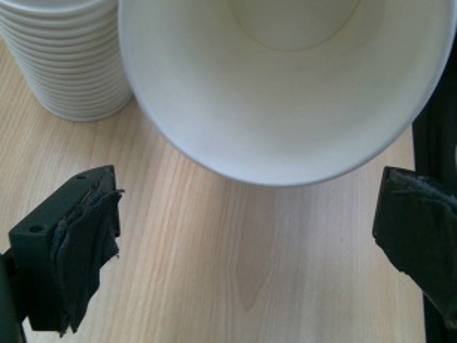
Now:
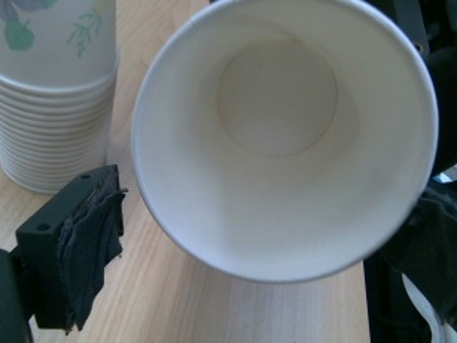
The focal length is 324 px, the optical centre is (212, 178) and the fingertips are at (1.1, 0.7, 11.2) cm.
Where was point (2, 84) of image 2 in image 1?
[11, 10]
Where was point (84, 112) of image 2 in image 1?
[99, 31]
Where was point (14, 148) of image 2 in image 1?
[42, 79]
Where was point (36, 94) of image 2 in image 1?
[46, 17]
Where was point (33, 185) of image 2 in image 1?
[70, 115]
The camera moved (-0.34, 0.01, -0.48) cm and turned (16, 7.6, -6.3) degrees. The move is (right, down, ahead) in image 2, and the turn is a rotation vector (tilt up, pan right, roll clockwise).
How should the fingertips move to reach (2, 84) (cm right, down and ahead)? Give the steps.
Same point in image 1: (11, 10)
Lens distortion: small
Without the rotation = (11, 10) rotated by (-16, -7.6, 6.3) degrees = (-12, 81)
Parallax in x = -12 - 2 = -14 px
Pixels from centre = -12 - 212 = -224 px
Depth = (focal length * move right - pixels from centre * move ahead) / parallax = (324 * (-0.34) - (-224) * (-0.48)) / (-14) = (-110.16 - 107.52) / (-14) = -217.68 / (-14) = 15.5 cm
Right of the camera: about -10.2 cm
Down from the camera: about -4.6 cm
From the fingertips = (right, down, depth) - fingertips = (-10.2, -4.6, 15.5) - (1.1, 0.7, 11.2) = (-11.3, -5.3, 4.3) cm
Between the fingers? no
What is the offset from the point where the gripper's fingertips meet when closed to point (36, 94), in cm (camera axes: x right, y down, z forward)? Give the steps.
Same point in image 1: (46, 17)
Lens distortion: small
Without the rotation = (46, 17) rotated by (-16, -7.6, 6.3) degrees = (22, 93)
Parallax in x = 22 - 36 = -14 px
Pixels from centre = 22 - 212 = -190 px
Depth = (focal length * move right - pixels from centre * move ahead) / parallax = (324 * (-0.34) - (-190) * (-0.48)) / (-14) = (-110.16 - 91.2) / (-14) = -201.36 / (-14) = 14.4 cm
Right of the camera = (x - centre x) * depth / focal length = (36 - 212) * 14.4 / 324 = -7.8 cm
Down from the camera = (y - centre y) * depth / focal length = (94 - 178) * 14.4 / 324 = -3.7 cm
From the fingertips = (right, down, depth) - fingertips = (-7.8, -3.7, 14.4) - (1.1, 0.7, 11.2) = (-8.9, -4.4, 3.2) cm
Between the fingers? no
